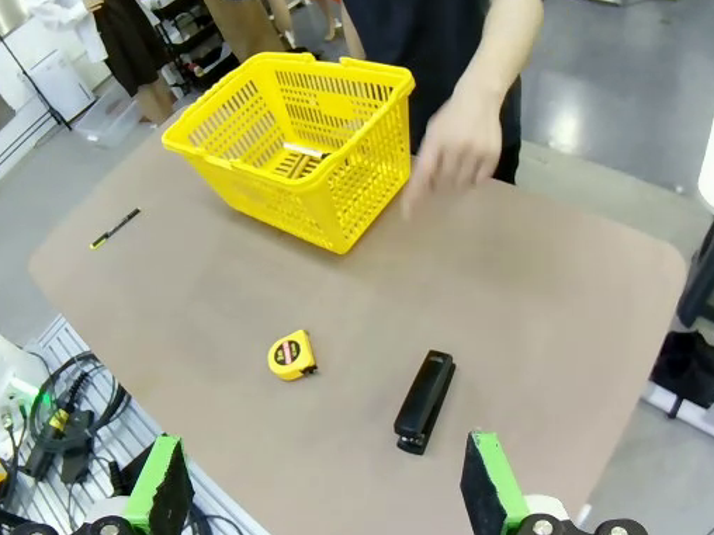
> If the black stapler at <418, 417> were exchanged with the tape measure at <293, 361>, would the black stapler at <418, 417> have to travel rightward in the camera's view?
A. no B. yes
A. no
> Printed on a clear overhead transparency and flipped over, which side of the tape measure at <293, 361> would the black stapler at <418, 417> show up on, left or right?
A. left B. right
A. left
